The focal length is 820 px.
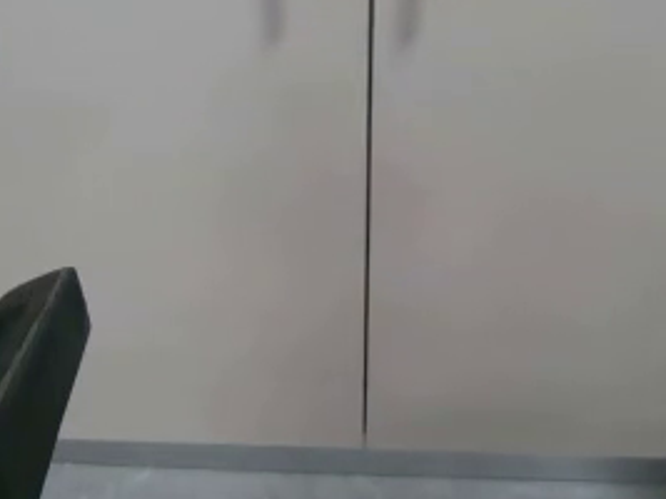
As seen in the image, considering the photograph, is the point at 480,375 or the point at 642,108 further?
the point at 480,375

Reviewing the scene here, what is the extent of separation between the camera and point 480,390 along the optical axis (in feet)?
2.40

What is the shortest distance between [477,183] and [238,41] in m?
0.19

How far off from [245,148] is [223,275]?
12.4 cm

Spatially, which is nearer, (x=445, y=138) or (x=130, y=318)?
(x=445, y=138)

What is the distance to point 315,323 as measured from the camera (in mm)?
684

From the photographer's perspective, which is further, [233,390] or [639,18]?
[233,390]

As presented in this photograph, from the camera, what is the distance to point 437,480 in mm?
904

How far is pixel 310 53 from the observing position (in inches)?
20.77

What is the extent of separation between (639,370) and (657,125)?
0.25 meters

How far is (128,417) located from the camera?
2.553ft

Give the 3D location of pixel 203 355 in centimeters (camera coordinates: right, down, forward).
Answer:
(-11.6, 9.5, 71.6)

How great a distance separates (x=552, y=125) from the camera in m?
0.55

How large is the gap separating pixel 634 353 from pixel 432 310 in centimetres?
18.0

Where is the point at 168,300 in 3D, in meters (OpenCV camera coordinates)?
(-0.137, 0.044, 0.674)

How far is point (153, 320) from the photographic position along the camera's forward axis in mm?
690

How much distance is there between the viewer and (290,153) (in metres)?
0.58

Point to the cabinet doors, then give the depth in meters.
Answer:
(370,118), 0.559 meters
